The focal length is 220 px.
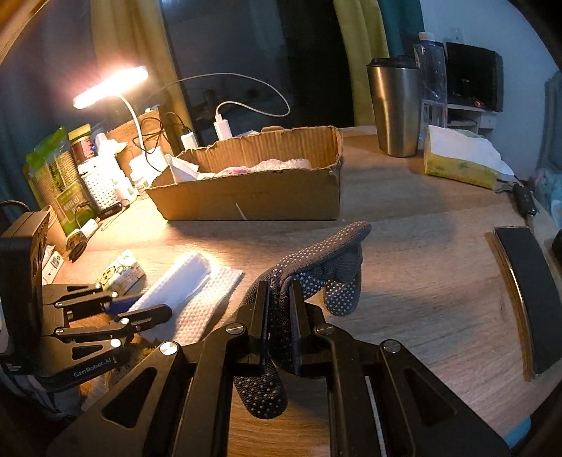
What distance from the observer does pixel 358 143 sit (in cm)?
37.7

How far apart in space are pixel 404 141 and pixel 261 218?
0.843 ft

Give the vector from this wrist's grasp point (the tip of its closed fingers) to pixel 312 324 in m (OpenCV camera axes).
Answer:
(0.013, 0.002, -0.047)

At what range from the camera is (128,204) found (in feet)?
1.328

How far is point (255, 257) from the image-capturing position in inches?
8.49

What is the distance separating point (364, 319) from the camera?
0.141 metres

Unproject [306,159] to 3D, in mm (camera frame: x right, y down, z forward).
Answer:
(39, -94, 278)

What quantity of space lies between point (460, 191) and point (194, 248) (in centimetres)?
35.8

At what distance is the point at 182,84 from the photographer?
1.561 ft

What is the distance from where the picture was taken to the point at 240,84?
582mm

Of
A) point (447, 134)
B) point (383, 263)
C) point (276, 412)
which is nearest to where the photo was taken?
point (276, 412)

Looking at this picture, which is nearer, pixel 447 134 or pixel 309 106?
pixel 447 134

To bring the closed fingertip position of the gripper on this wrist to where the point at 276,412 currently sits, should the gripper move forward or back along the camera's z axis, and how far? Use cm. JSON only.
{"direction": "back", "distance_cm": 5.5}

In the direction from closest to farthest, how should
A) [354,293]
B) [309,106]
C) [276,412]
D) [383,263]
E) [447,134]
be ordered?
[276,412] → [354,293] → [383,263] → [447,134] → [309,106]

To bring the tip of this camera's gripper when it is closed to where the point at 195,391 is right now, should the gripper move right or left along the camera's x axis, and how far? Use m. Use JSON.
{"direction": "left", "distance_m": 0.023}

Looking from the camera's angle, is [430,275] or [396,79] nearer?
[430,275]

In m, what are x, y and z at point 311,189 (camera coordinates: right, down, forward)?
(0.033, -0.039, 0.203)

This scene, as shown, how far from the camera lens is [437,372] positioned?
0.091 meters

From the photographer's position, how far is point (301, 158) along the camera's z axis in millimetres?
306

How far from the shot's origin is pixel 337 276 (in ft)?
0.419

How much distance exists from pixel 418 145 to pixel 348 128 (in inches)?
7.50

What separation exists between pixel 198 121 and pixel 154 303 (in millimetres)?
602

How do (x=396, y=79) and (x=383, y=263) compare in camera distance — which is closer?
(x=383, y=263)

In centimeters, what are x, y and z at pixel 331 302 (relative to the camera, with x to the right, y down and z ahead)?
(3.6, 4.9, 13.7)

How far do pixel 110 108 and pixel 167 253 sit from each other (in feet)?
1.620

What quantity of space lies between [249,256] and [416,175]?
0.255 meters

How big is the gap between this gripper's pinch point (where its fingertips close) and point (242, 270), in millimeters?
84
